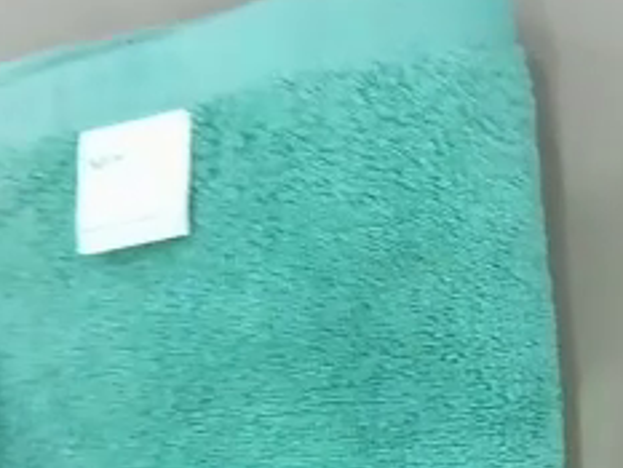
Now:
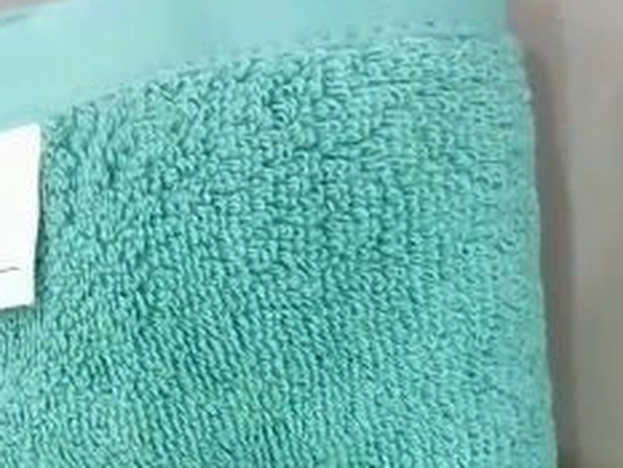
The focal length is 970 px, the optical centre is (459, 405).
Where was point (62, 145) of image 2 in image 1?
[207, 124]
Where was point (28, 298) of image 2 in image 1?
[182, 230]
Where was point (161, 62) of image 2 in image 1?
[281, 65]
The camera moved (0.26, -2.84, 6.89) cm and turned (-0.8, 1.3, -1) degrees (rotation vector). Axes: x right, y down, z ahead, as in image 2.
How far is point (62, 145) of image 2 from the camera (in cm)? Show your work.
In image 1: (207, 124)
Lens distortion: too large to triangulate
Depth by eye ≈ 14.1 cm
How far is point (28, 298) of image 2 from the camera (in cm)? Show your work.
In image 1: (182, 230)
Lens distortion: too large to triangulate
Depth by eye ≈ 14.4 cm
